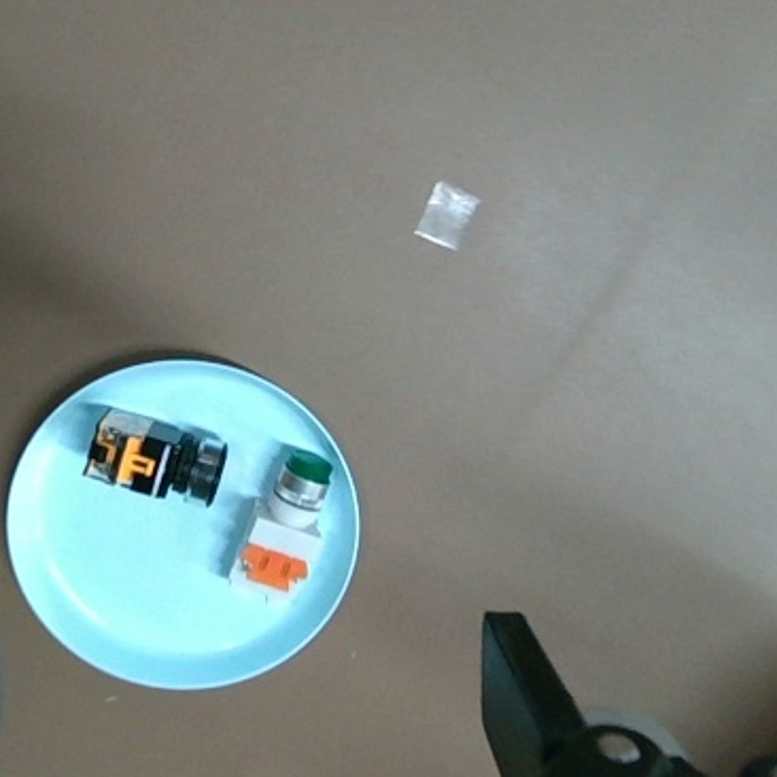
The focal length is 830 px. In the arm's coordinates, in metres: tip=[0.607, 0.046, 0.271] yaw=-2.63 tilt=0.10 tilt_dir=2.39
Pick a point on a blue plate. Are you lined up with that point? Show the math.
Blue plate: pixel (122, 570)
Going straight down, the gripper lands at: (260, 346)
Offset right in the image ≈ -0.079 m
Offset up in the image ≈ -0.122 m
Image right, in the arm's axes = (cos(yaw), sin(yaw)) = (cos(-2.63), sin(-2.63)) = (-0.872, -0.490)
Image up, in the arm's axes = (-sin(yaw), cos(yaw)) = (0.490, -0.872)
Move = offset right × image right + offset up × image up = -0.079 × (-0.872, -0.490) + (-0.122) × (0.490, -0.872) = (0.009, 0.145) m
Goal = tip + move = (0.607, 0.046) + (0.009, 0.145) = (0.616, 0.191) m
Length of the move = √(0.009² + 0.145²) = 0.145 m
Lined up (within 0.02 m)? 0.145 ≥ 0.02, so no
